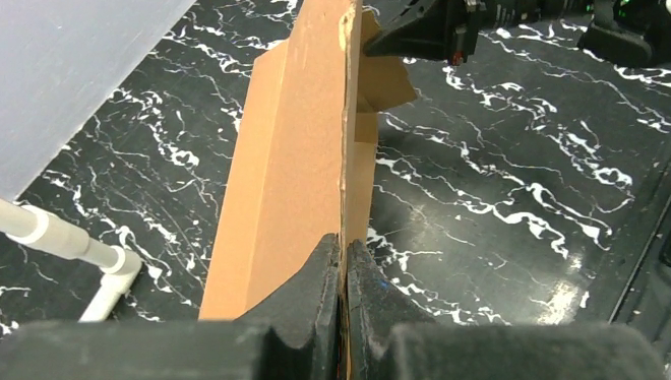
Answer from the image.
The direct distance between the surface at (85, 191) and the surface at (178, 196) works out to 142 mm.
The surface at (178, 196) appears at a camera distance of 601 mm.
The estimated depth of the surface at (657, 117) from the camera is 538 mm.
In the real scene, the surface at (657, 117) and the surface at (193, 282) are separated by 621 mm, point to point.
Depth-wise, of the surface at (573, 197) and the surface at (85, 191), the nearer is the surface at (573, 197).
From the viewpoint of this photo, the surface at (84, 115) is 670 mm away.
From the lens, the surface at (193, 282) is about 553 mm away.
